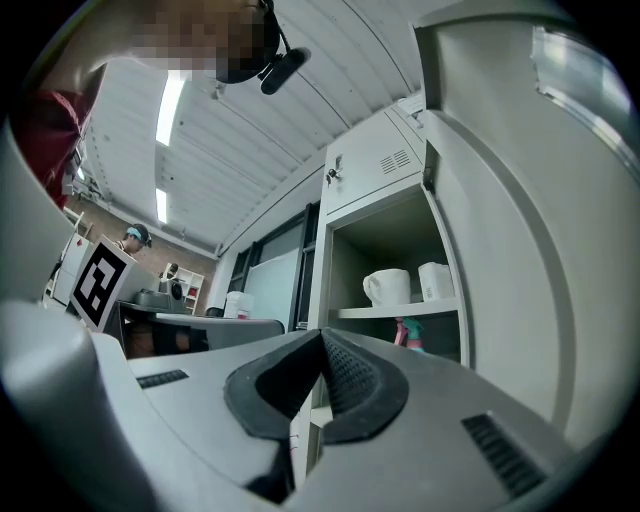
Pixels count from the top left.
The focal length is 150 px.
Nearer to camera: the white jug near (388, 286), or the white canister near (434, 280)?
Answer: the white canister
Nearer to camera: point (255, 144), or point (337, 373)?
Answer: point (337, 373)
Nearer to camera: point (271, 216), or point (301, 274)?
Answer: point (301, 274)
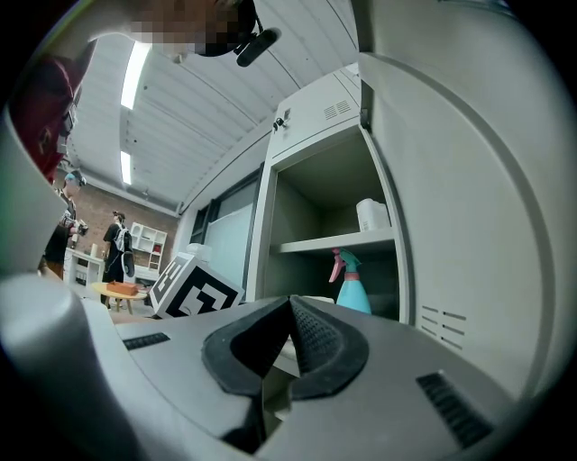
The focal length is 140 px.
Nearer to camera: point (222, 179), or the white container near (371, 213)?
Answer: the white container near (371, 213)
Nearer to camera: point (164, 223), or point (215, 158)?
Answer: point (215, 158)
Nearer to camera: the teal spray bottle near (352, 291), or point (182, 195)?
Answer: the teal spray bottle near (352, 291)
